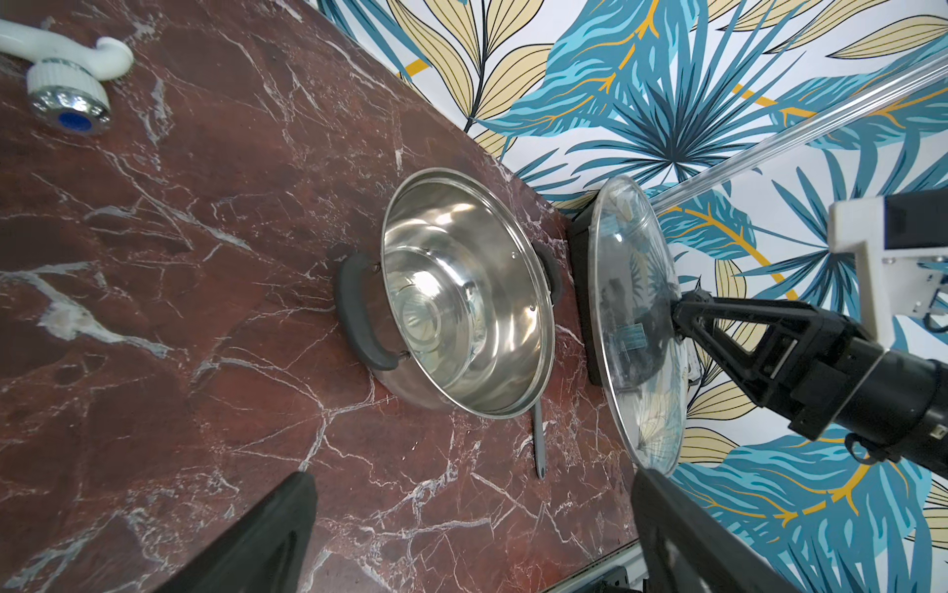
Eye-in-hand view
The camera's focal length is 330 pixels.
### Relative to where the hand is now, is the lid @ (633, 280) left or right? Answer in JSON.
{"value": "right"}

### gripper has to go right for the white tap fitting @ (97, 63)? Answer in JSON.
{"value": false}

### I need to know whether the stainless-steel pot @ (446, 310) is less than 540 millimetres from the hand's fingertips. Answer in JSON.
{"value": true}

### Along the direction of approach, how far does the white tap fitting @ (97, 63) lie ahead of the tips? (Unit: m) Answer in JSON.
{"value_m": 0.238}

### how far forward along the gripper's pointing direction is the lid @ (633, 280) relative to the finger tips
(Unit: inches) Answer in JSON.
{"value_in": 8.8}

